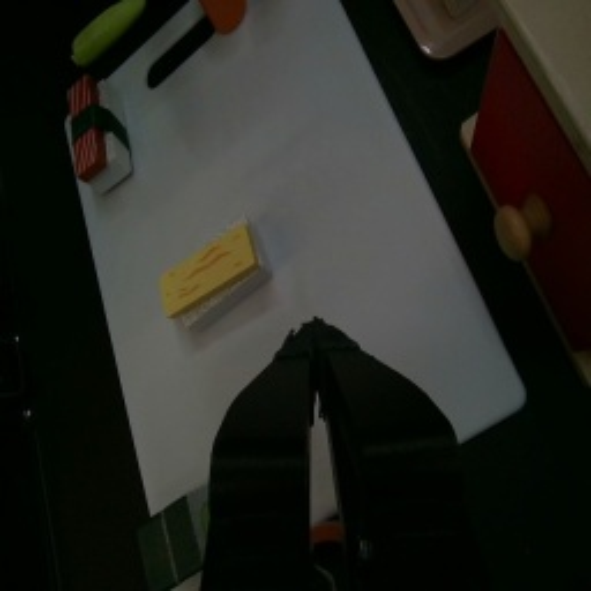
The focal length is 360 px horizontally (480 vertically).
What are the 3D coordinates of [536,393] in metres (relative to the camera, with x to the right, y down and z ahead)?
(0.149, 0.047, 0.223)

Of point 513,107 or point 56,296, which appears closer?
point 513,107

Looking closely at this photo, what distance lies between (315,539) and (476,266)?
17.0 centimetres

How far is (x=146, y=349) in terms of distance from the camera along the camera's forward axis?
30.5cm

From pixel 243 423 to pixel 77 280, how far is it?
0.33m

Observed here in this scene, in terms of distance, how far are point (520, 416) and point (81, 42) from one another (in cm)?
46.8

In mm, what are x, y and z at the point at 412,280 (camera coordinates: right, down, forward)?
(81, -7, 255)

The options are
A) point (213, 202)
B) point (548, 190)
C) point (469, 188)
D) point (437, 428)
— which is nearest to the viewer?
point (437, 428)

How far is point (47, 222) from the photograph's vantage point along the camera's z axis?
366 millimetres

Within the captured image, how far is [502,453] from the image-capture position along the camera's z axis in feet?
0.73

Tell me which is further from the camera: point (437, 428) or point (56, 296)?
point (56, 296)

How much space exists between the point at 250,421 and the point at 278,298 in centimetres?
20.2

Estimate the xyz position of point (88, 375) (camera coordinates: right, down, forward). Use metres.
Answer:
(-0.185, 0.054, 0.319)

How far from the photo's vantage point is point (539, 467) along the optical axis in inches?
8.51

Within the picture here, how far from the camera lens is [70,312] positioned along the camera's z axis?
0.34 meters

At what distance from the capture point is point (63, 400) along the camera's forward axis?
0.32 metres

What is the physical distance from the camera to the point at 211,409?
11.03 inches

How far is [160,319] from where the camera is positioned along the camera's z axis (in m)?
0.31

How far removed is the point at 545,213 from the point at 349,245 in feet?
0.41

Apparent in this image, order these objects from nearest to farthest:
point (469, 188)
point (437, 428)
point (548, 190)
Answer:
1. point (437, 428)
2. point (548, 190)
3. point (469, 188)

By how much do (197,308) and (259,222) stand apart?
72 mm

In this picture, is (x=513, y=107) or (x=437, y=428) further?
(x=513, y=107)

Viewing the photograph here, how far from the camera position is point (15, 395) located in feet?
1.07
